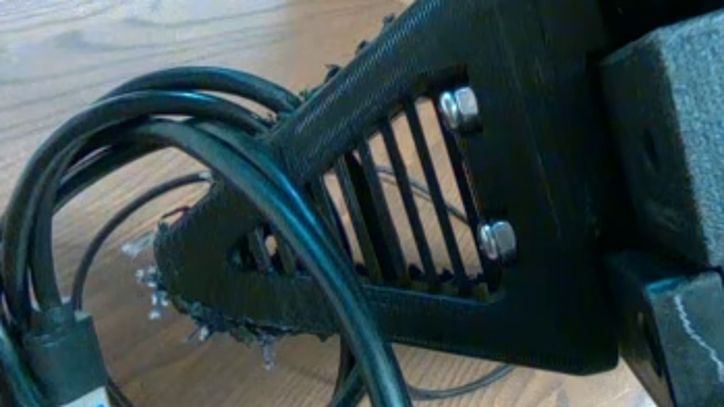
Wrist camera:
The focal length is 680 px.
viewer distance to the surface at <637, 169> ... 8.8 centimeters.
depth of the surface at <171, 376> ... 33.6 centimeters.
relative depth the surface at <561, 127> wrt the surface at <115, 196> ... -33.8 centimeters.
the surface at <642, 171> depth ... 8.7 centimeters.
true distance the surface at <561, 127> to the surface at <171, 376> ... 28.6 centimeters.
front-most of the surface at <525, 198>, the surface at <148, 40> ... The surface at <525, 198>.
